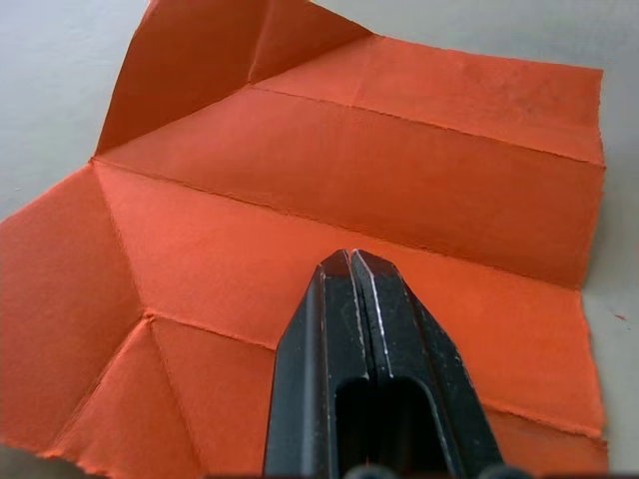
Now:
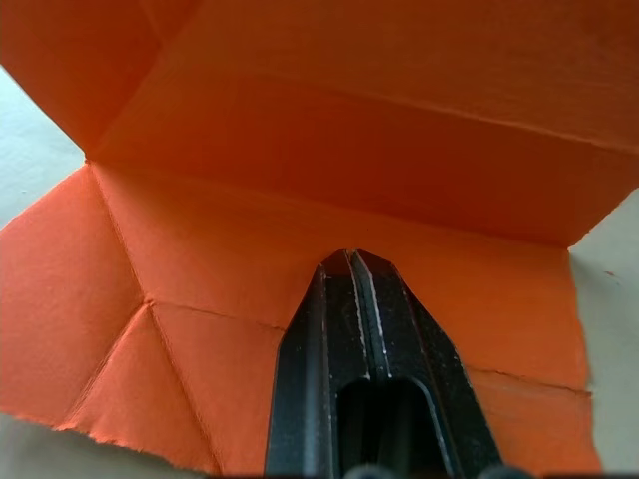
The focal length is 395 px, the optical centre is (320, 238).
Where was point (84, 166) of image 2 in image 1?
[87, 165]
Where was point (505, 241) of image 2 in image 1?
[524, 278]
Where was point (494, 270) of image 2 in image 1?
[514, 307]
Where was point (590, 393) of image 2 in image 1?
[606, 442]
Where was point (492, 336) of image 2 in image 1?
[513, 377]
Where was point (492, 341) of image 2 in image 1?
[513, 383]
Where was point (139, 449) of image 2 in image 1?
out of view
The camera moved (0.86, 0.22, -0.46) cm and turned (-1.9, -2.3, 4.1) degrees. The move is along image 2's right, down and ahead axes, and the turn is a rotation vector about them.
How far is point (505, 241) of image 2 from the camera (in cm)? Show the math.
In image 1: (524, 278)
Lens distortion: small
With the camera's turn undone = (524, 278) rotated by (1.9, 2.3, -4.1) degrees = (546, 250)
Shift in x = 546 − 505 = 41 px
Pixels from centre = 546 − 320 = 226 px
Depth = (focal length × move right − pixels from centre × move ahead) ÷ shift = (395 × 0.86 − 226 × (-0.46)) ÷ 41 = (339.7 − (-103.96)) ÷ 41 = 443.66 ÷ 41 = 10.8 cm
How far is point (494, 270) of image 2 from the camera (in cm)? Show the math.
In image 1: (514, 307)
Lens distortion: small
With the camera's turn undone = (514, 307) rotated by (1.9, 2.3, -4.1) degrees = (537, 280)
Shift in x = 537 − 494 = 43 px
Pixels from centre = 537 − 320 = 217 px
Depth = (focal length × move right − pixels from centre × move ahead) ÷ shift = (395 × 0.86 − 217 × (-0.46)) ÷ 43 = (339.7 − (-99.82)) ÷ 43 = 439.52 ÷ 43 = 10.2 cm
